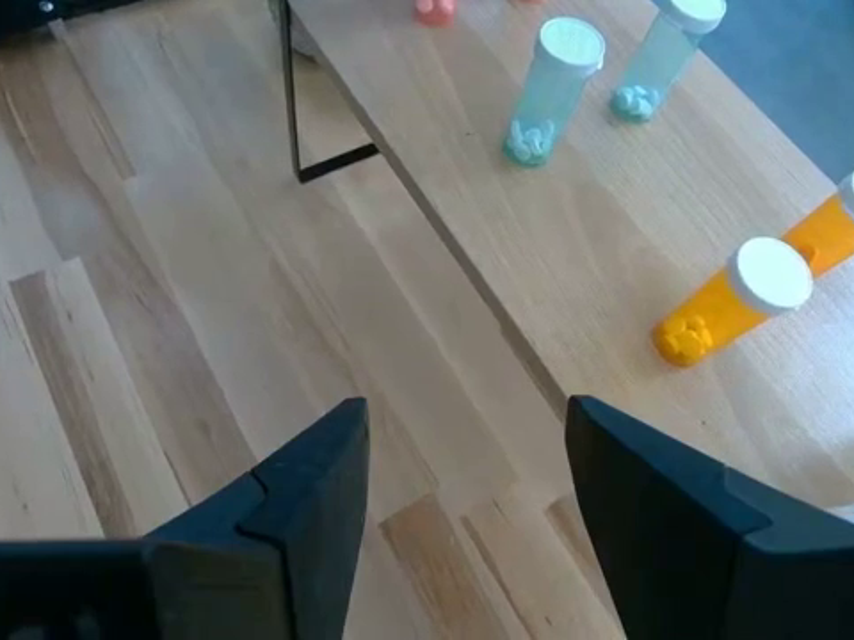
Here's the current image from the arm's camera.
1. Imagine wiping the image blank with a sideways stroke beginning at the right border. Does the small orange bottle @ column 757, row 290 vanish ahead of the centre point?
yes
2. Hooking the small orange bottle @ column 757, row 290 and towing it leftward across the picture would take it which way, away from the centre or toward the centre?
toward the centre
